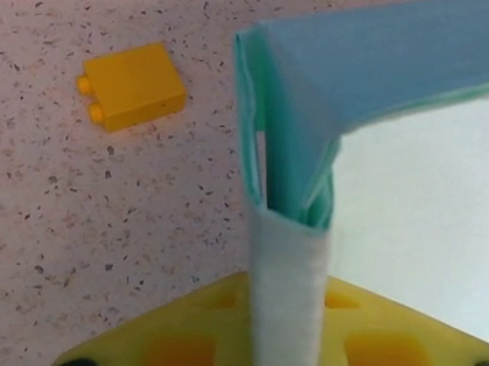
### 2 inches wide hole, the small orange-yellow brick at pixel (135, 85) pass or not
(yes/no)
Yes

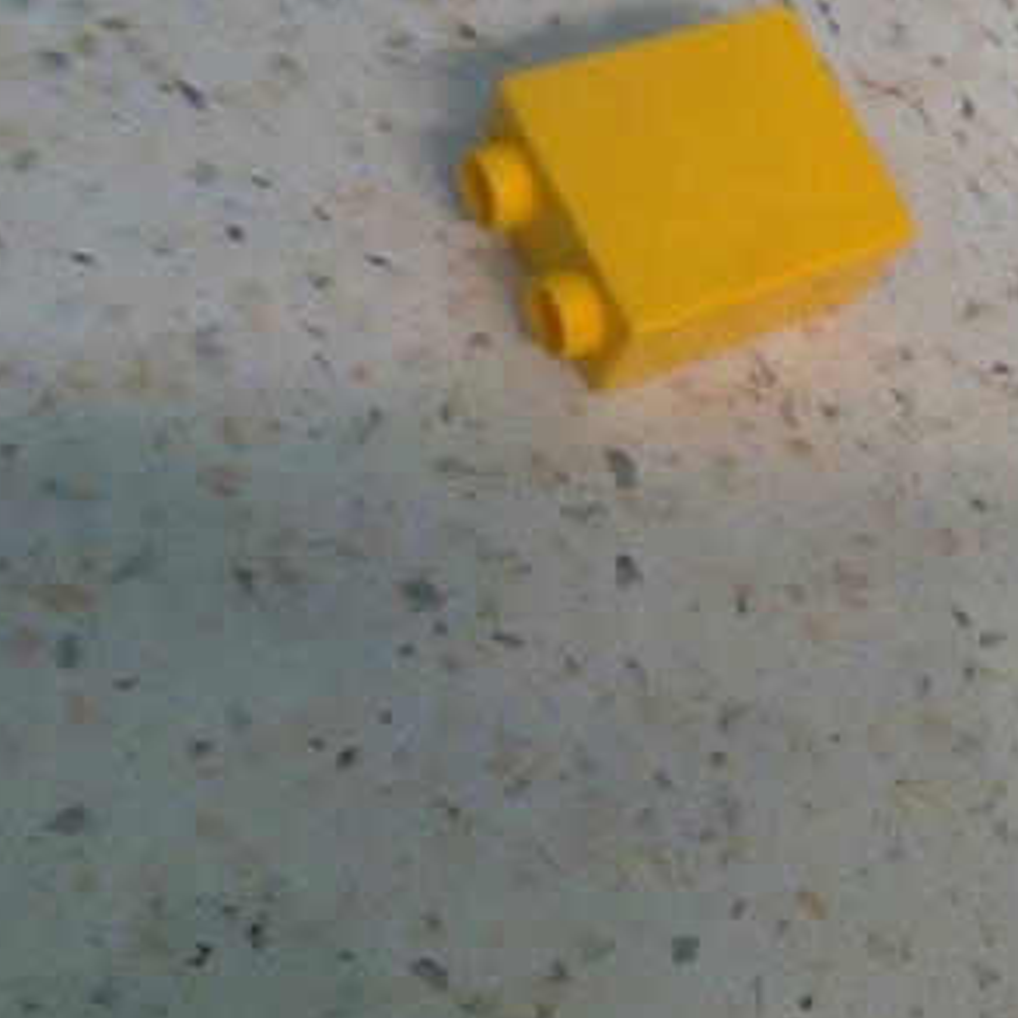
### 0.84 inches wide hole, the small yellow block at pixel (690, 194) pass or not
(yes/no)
No

